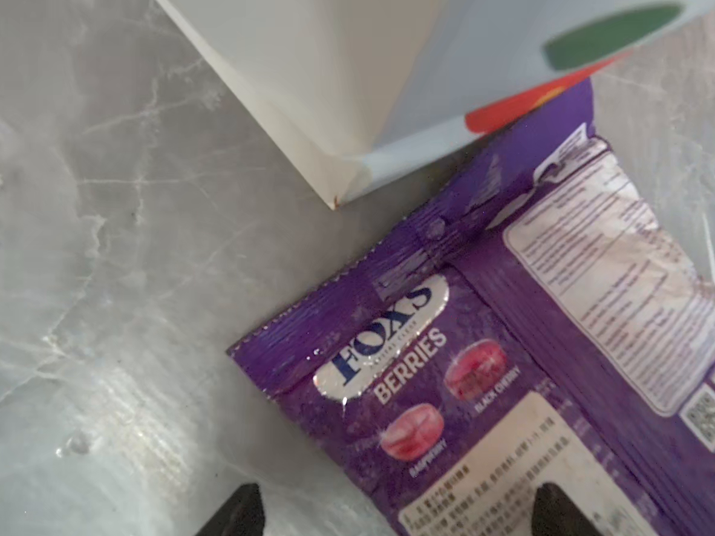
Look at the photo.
lateral correction for the purple pack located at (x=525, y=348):
right
forward reach from fingertips to the purple pack (centimeters):
3
Cam-frame end effector up/down to face the purple pack:
up
